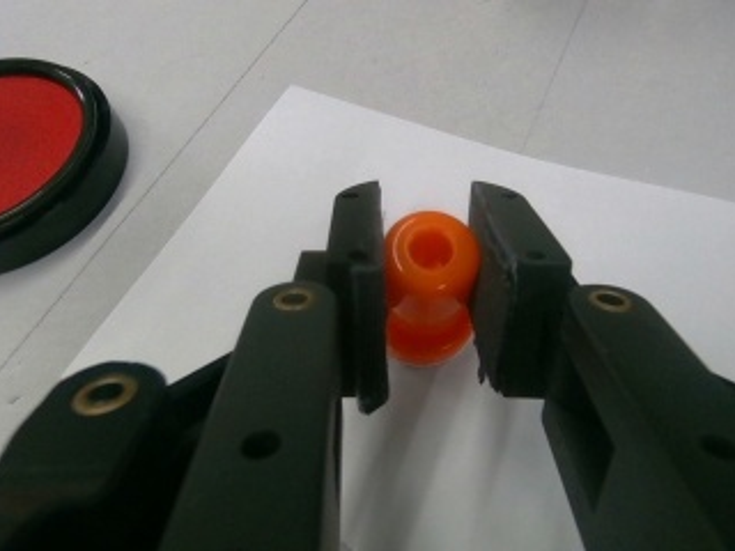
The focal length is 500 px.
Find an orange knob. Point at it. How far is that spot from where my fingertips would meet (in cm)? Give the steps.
Where the fingertips would meet: pixel (412, 254), depth: about 10.8 cm
Orange knob: pixel (428, 246), depth: about 10.0 cm
Forward = object depth - fingertip depth = 10.0 - 10.8 = -0.8 cm
Right of the fingertips: about 0.3 cm
Down from the fingertips: about -0.1 cm
Straight-line distance = sqrt(forward^2 + right^2 + down^2) = sqrt((-0.8)^2 + 0.3^2 + (-0.1)^2) = 0.9 cm
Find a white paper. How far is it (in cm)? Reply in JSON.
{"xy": [453, 487], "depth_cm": 10.0}
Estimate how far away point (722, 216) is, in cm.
12.9
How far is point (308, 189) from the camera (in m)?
0.138
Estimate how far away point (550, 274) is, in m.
0.077
